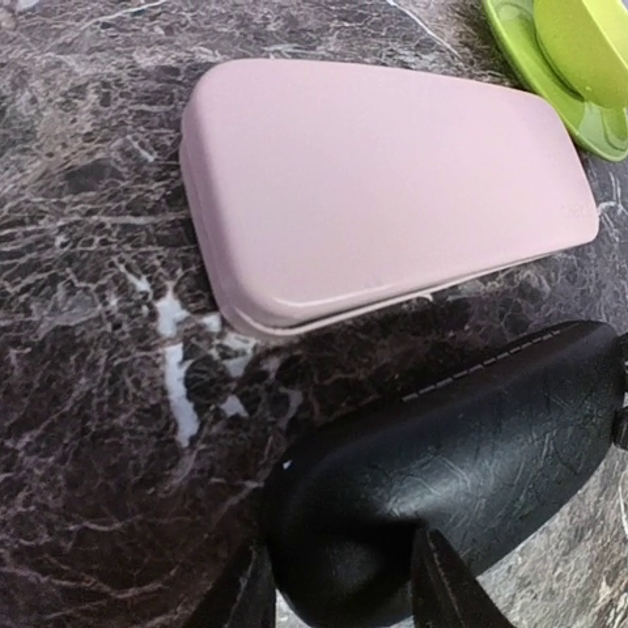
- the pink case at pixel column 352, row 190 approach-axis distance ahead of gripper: 47 mm.
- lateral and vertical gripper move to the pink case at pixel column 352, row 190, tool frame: 2 mm to the right, 72 mm up.
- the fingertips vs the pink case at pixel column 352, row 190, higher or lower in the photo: Lower.
